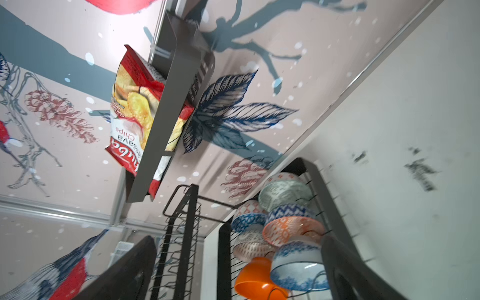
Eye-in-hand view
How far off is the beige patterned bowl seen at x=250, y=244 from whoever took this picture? That's 40.2 cm.
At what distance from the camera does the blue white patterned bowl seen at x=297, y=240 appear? I'd say 28.3 cm.
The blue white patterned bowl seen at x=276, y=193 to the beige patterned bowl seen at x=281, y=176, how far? About 7.8 cm apart.
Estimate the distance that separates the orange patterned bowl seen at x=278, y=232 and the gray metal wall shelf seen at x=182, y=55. roughly 32.8 cm
